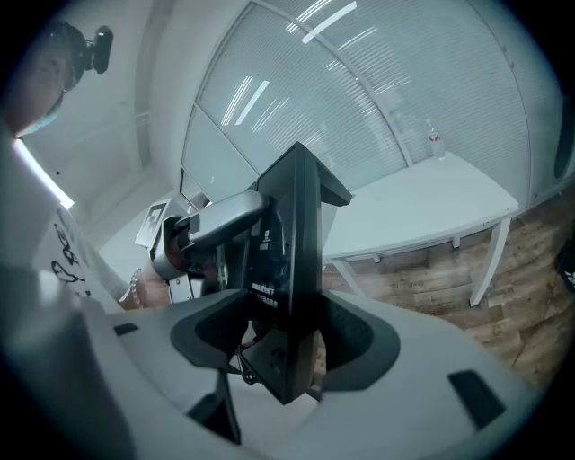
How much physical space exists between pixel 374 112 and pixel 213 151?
5.191ft

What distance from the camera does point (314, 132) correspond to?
857mm

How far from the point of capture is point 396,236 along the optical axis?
1.428ft

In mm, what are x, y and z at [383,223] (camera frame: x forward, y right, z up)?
(537, 426, 19)

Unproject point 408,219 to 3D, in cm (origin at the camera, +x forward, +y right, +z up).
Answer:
(44.6, 48.9, 3.2)

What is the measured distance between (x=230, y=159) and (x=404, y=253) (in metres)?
1.998

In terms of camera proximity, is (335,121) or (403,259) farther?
(403,259)

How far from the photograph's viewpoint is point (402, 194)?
0.569 meters

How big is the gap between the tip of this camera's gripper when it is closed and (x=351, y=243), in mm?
557

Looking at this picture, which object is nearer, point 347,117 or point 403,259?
point 347,117

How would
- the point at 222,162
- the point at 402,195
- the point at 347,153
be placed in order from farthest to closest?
the point at 222,162 → the point at 347,153 → the point at 402,195

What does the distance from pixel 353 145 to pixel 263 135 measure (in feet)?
2.375

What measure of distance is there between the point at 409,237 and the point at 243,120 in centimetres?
141.1

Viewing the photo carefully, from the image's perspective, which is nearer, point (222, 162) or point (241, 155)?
point (241, 155)

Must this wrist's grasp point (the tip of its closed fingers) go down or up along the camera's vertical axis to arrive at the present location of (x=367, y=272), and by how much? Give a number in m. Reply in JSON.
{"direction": "down", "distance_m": 0.394}

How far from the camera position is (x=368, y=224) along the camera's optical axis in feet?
1.966

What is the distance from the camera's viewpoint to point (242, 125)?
1014 mm

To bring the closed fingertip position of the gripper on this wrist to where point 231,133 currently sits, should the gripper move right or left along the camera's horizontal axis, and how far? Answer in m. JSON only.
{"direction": "left", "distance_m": 0.541}

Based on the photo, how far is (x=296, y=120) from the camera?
2.777 ft

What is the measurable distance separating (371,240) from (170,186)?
3599 mm

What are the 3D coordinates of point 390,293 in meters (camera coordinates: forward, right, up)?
(0.904, 0.847, -0.546)

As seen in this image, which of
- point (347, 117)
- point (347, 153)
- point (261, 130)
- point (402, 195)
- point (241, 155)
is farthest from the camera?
point (241, 155)

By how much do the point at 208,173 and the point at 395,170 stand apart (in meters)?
2.038

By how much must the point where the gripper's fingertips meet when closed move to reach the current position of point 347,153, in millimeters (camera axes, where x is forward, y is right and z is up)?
(747, 428, 583)

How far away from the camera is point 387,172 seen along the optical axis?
0.798m

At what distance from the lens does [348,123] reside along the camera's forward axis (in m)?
0.724

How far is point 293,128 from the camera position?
89.6 centimetres
